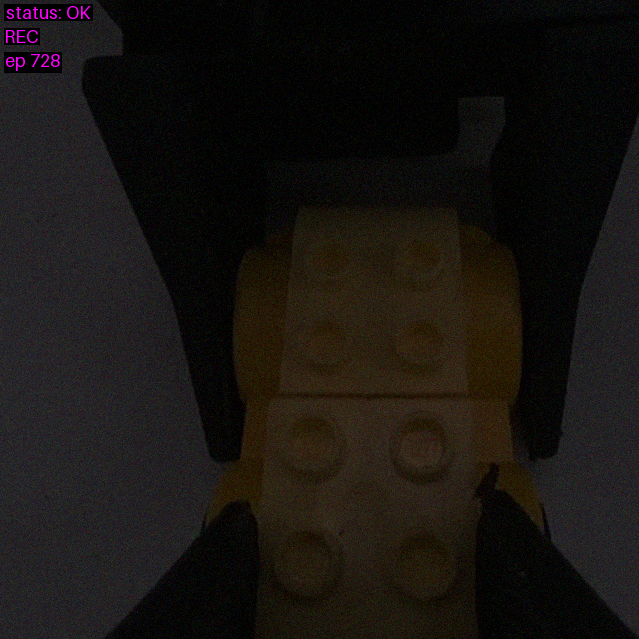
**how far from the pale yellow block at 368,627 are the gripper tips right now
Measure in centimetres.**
1.3 cm

